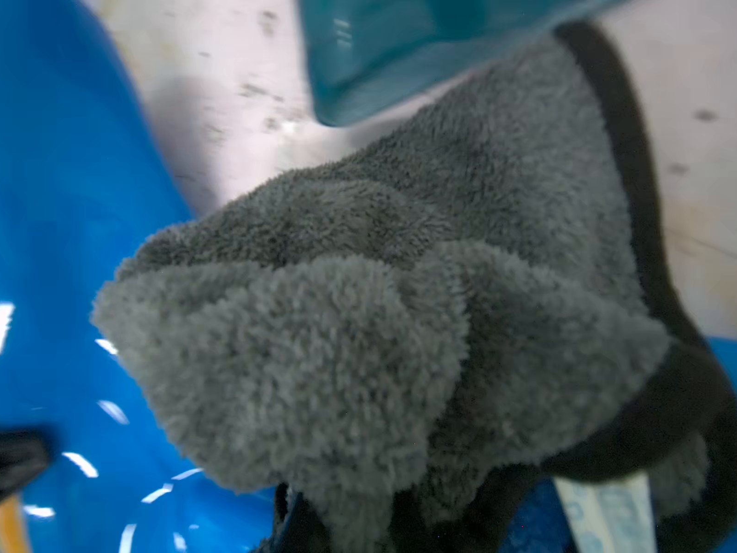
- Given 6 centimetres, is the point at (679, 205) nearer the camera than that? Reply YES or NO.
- NO
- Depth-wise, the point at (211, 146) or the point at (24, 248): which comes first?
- the point at (24, 248)
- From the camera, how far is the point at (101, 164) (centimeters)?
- approximately 10 centimetres
